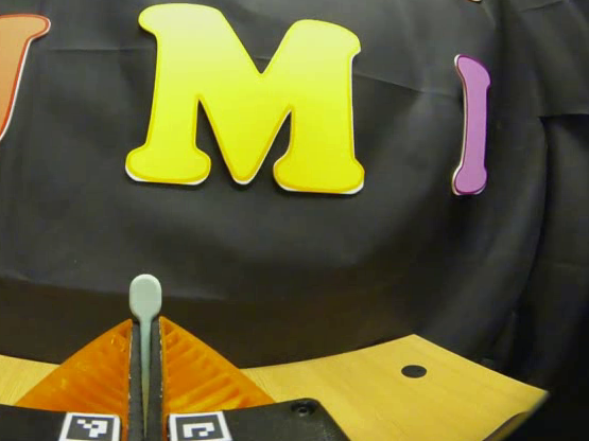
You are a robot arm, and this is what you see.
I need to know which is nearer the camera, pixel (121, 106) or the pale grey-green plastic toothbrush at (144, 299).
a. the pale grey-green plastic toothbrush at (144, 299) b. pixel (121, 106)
a. the pale grey-green plastic toothbrush at (144, 299)
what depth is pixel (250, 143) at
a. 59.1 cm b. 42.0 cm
b. 42.0 cm
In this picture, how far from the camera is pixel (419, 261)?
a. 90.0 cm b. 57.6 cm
b. 57.6 cm
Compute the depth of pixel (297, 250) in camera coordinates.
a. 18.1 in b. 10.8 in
a. 18.1 in
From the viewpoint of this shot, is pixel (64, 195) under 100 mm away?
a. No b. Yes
a. No
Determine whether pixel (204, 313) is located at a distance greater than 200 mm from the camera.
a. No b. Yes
b. Yes
